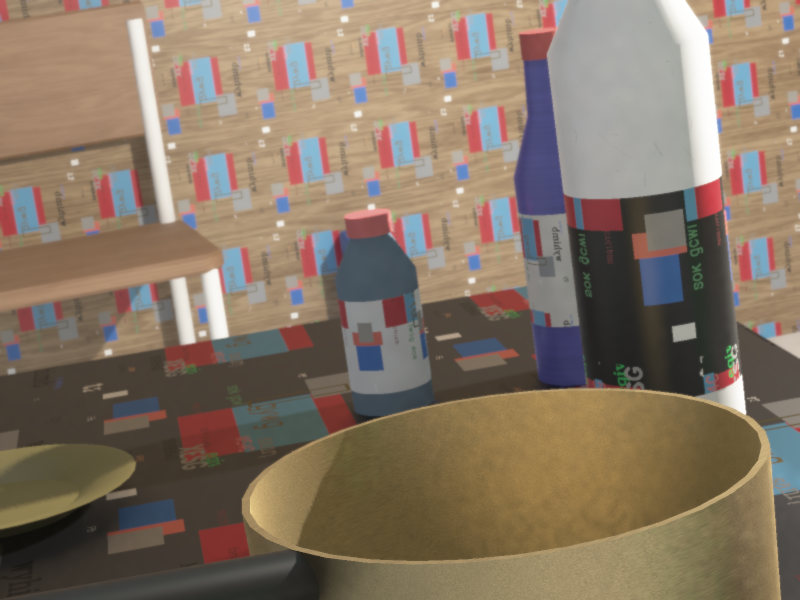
Prompt: distance from camera to the bottle at x=382, y=319?
Response: About 1.20 meters

Prompt: distance from camera to the spot at x=435, y=187?
Response: About 3.49 meters

Prompt: distance from camera to the spot at x=306, y=399?
Response: About 1.28 meters

Prompt: distance from camera to the spot at x=326, y=462?
Response: About 0.77 meters

Prompt: distance from camera to the spot at x=403, y=239?
Response: About 3.49 meters

Prompt: distance from camera to the spot at x=223, y=489?
Response: About 1.11 meters

Prompt: Which is the more faraway one, the spot at x=748, y=319 or the spot at x=608, y=547?
Response: The spot at x=748, y=319

Prompt: What is the direct line distance between the bottle at x=382, y=319 and the spot at x=223, y=489?
Response: About 0.17 meters

